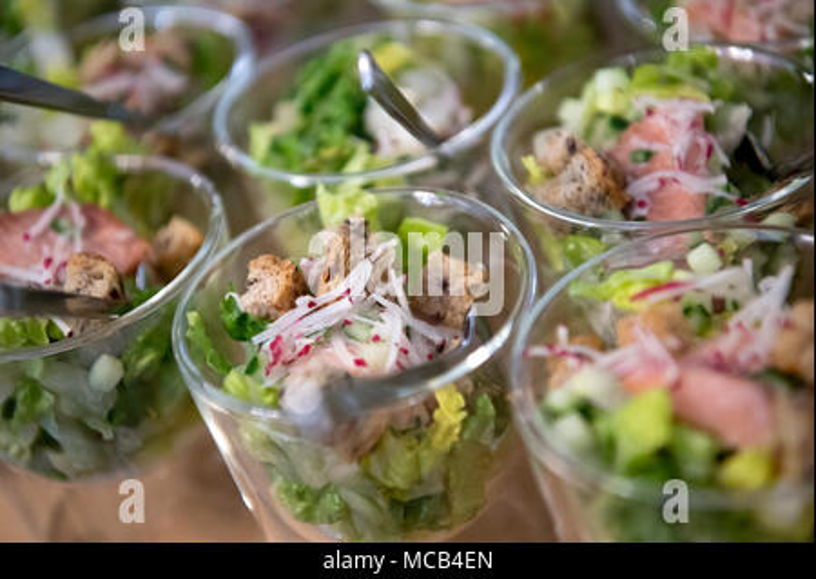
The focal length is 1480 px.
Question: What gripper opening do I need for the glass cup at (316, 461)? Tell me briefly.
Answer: Close to 8 centimetres.

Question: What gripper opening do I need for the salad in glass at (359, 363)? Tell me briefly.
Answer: Close to 8 centimetres.

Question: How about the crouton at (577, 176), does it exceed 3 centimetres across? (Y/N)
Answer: N

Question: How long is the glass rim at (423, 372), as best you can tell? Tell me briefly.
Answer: About 8 centimetres, I think.

